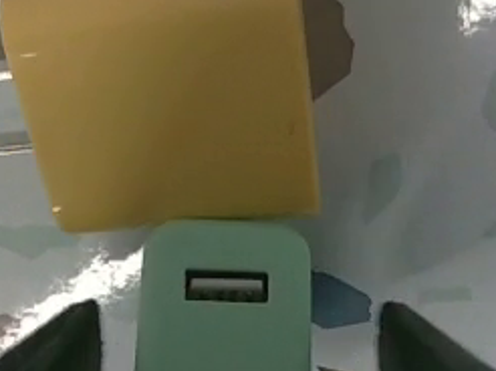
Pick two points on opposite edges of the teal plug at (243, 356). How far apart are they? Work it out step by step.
Physical size: about 2.5 cm
Edge pixels: (136, 356), (309, 356)
Apparent size = 309 - 136 = 173 px
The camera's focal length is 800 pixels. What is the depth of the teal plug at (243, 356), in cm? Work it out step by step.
Depth = focal length * physical size / apparent size = 800 * 2.5 / 173 = 11.6 cm
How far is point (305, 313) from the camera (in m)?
0.119
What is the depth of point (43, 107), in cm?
11.5
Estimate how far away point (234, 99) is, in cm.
11.2
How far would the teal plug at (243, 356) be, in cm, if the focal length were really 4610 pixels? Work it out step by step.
Depth = focal length * physical size / apparent size = 4610 * 2.5 / 173 = 66.6 cm
